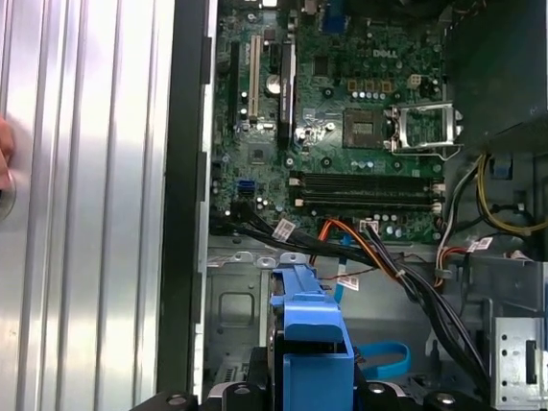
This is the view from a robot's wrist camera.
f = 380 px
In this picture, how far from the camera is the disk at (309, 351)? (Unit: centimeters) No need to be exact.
It's about 12 cm away.

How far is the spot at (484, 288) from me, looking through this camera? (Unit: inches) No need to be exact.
Estimated at 12 in.

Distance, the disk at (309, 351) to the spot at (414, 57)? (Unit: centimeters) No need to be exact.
My estimate is 39 cm.

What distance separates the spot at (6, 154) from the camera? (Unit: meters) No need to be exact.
The depth is 0.40 m.

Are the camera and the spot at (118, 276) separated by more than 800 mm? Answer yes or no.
no

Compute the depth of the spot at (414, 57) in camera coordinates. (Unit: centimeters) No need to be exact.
41 cm or so.

